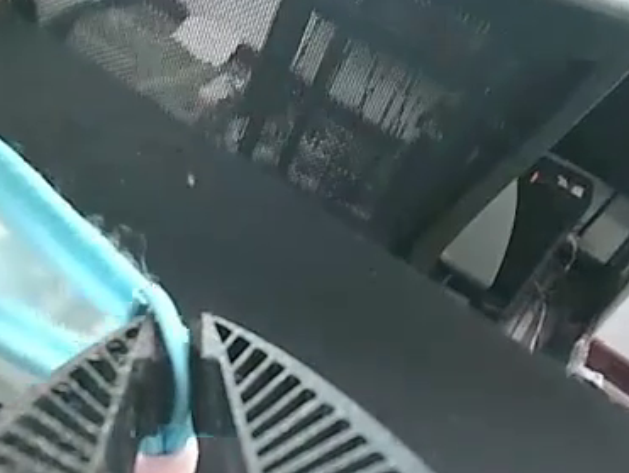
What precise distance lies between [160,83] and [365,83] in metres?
0.16

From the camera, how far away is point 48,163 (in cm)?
44.7

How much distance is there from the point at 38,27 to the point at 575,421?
0.45 meters

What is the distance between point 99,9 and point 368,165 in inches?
9.31

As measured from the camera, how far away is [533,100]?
47.9 cm

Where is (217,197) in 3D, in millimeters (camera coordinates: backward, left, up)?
(-482, 61, 25)

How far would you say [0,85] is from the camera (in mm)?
486

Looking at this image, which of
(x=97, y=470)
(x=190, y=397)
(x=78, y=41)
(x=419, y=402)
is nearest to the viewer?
(x=97, y=470)

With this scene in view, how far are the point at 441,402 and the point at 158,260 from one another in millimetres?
170

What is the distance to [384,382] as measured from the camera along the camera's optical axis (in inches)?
16.18

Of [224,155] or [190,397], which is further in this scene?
[224,155]

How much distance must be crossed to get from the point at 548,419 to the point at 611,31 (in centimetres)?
21.7

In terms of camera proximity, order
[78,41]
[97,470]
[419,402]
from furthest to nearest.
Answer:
[78,41], [419,402], [97,470]

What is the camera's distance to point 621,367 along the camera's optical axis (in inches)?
67.64

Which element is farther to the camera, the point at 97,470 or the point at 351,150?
the point at 351,150

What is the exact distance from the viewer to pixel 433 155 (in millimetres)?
528

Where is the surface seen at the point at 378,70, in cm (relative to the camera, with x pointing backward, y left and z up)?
(-50.4, -4.2, 10.9)

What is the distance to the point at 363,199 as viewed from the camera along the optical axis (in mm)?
565

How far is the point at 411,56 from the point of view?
487 millimetres

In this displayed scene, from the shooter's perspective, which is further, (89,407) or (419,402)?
(419,402)

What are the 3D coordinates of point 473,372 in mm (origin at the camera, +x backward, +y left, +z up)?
(-443, -89, -76)

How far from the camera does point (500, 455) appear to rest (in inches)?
15.87

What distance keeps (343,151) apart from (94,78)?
0.19 meters
